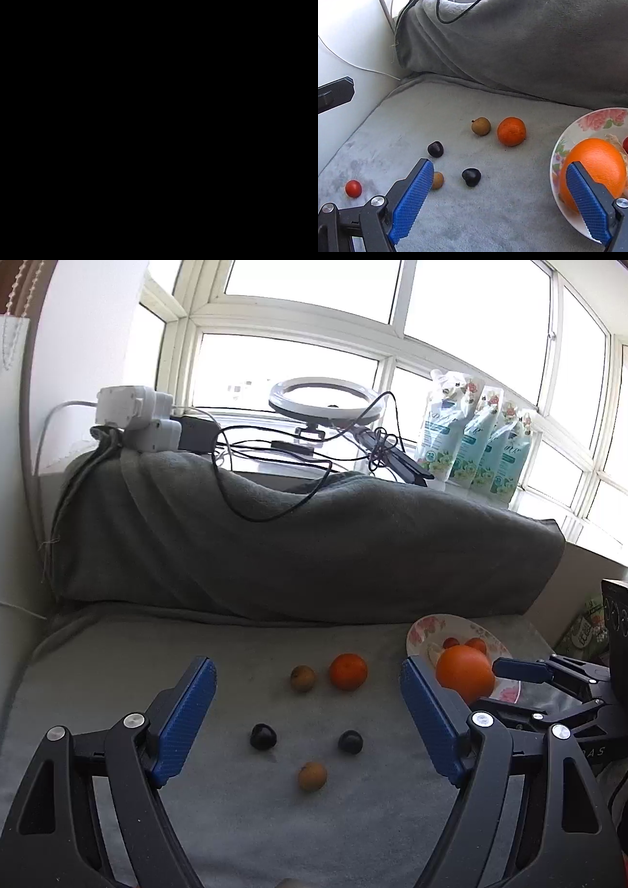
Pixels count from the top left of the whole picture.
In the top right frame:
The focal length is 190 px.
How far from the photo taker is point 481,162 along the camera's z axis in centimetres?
26.5

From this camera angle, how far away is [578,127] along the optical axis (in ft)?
0.705

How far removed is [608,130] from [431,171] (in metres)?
0.220

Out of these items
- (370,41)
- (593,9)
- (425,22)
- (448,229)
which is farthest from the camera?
(370,41)

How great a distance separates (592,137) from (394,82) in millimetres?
505

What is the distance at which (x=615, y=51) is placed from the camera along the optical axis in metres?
0.175

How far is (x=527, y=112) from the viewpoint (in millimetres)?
300

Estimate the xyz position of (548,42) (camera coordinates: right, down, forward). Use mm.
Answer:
(94, -106, 214)

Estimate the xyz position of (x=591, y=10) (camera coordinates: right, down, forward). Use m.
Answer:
(0.129, -0.129, 0.156)

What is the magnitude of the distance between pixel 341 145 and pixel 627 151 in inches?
23.20

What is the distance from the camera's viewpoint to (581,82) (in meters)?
0.241

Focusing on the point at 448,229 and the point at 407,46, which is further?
the point at 407,46

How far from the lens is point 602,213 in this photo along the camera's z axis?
2.40 inches

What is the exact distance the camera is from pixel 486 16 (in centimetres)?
23.4

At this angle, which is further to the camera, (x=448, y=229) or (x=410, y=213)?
(x=448, y=229)

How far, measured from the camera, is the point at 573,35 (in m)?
0.190

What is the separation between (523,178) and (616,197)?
0.398 ft
